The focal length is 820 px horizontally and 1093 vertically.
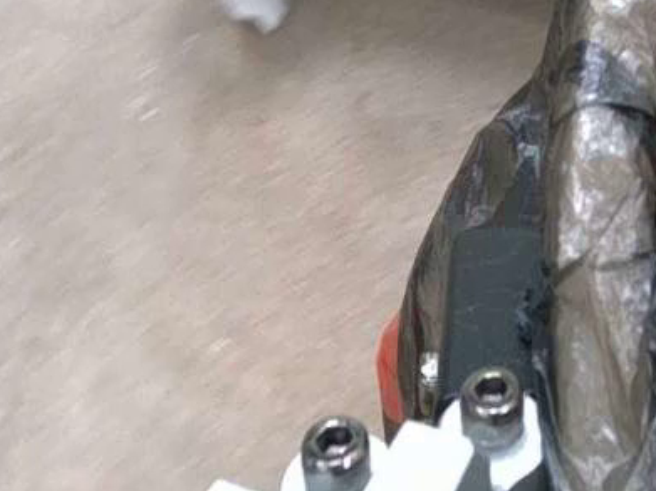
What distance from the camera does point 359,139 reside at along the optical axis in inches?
26.73

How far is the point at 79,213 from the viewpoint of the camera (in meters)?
0.712

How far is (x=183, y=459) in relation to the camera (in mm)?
575

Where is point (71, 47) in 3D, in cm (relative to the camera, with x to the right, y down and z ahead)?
(-23.7, -14.3, 82.8)

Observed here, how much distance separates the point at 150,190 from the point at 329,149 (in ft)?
0.480

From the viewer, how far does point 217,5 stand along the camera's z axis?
32.05 inches

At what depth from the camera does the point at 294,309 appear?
24.16 inches

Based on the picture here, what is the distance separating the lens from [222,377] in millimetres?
600

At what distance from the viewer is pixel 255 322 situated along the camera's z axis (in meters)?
0.615

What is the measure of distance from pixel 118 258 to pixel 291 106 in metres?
0.164

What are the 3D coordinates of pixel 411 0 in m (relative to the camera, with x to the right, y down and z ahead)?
(0.077, -0.171, 0.753)

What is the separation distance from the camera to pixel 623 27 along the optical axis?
10.8cm

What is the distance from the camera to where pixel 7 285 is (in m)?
0.689

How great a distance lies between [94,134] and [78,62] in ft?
0.284

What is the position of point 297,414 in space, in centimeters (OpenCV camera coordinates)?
(-1.7, 8.3, 56.9)
